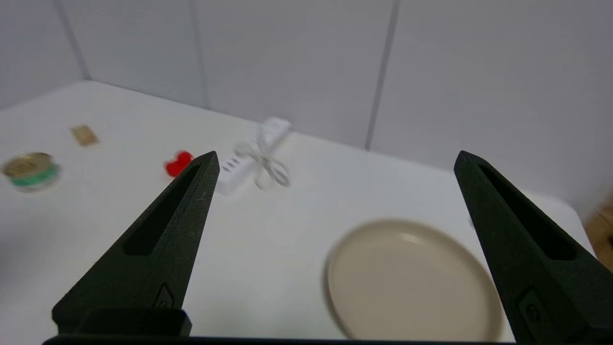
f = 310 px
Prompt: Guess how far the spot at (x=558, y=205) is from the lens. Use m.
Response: 0.571

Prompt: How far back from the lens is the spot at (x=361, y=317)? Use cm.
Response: 37.1

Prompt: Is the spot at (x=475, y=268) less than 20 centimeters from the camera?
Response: no

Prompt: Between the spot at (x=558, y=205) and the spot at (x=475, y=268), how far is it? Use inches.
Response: 11.5

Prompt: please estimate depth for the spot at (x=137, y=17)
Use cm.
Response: 69.5

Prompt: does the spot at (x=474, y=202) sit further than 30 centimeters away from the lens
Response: no

